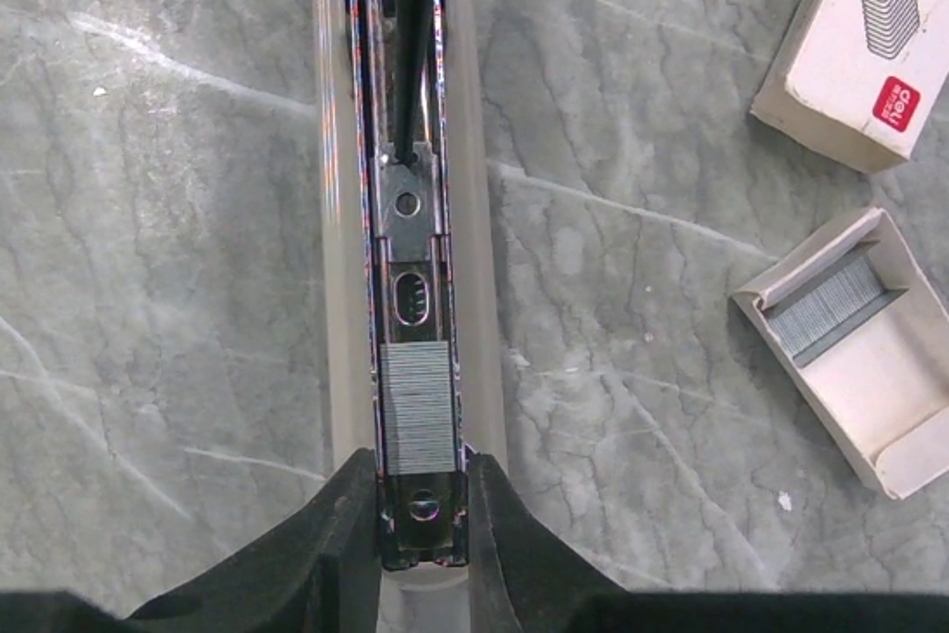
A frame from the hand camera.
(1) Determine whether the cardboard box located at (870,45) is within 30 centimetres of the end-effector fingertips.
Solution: yes
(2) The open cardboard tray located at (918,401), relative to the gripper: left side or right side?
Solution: right
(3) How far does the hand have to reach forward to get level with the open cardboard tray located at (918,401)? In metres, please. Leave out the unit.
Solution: 0.019
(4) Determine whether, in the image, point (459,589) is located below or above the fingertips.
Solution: below
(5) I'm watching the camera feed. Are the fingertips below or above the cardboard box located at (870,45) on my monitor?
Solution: below
